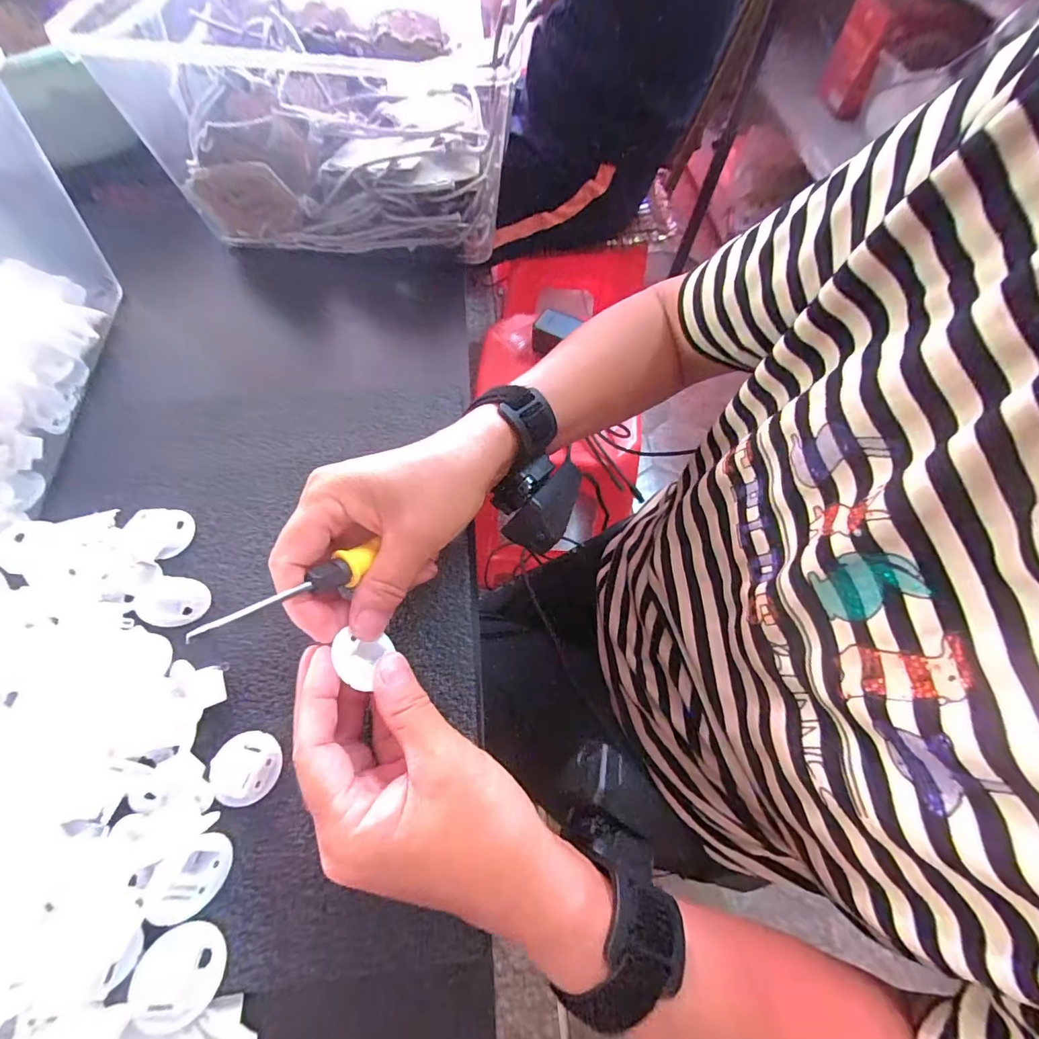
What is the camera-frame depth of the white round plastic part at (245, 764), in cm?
23.3
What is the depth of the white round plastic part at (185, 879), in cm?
20.3
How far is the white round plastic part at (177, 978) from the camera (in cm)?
19.3
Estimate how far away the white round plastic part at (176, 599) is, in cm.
26.2
